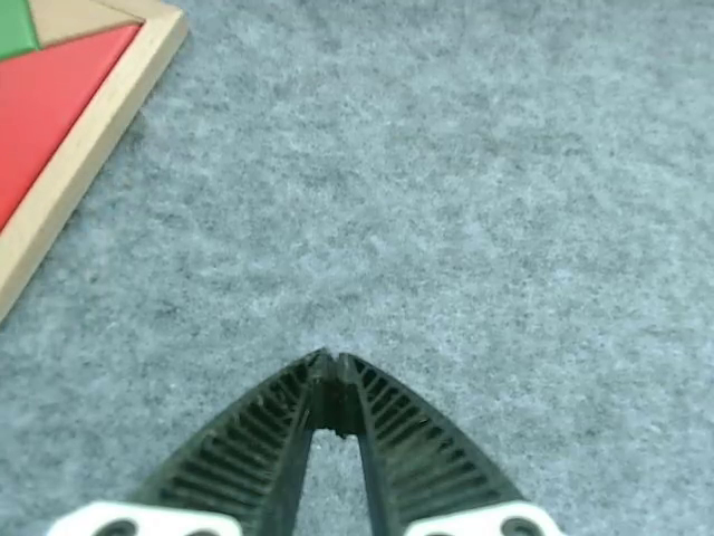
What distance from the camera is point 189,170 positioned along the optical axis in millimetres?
165

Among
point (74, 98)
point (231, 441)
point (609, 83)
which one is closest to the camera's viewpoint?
point (231, 441)

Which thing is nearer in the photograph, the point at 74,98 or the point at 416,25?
the point at 74,98

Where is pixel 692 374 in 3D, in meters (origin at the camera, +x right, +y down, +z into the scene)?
(0.097, 0.032, 0.152)

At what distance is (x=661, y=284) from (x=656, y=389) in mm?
34

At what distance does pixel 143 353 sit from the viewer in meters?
0.147

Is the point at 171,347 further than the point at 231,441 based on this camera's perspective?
Yes

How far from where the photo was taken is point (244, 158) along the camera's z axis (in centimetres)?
16.7

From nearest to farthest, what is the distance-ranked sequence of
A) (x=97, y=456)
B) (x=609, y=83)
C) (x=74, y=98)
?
(x=97, y=456) < (x=74, y=98) < (x=609, y=83)

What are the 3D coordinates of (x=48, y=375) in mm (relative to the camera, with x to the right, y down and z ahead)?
(-91, 30, 143)

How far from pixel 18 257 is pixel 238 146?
72mm

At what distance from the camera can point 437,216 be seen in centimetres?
16.4

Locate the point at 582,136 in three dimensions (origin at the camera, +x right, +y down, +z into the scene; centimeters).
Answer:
(7.4, -4.6, 17.7)

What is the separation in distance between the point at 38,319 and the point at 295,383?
0.089 meters

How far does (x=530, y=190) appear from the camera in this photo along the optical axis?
0.169m

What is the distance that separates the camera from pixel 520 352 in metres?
0.152

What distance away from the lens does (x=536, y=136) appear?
0.176 metres

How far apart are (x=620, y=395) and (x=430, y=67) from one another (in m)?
0.126

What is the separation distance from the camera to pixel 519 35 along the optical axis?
0.619 feet

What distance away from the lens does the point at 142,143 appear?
0.168 m

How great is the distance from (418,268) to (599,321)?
58mm

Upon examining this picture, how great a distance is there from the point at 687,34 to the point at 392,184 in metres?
0.133

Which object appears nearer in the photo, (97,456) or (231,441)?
(231,441)
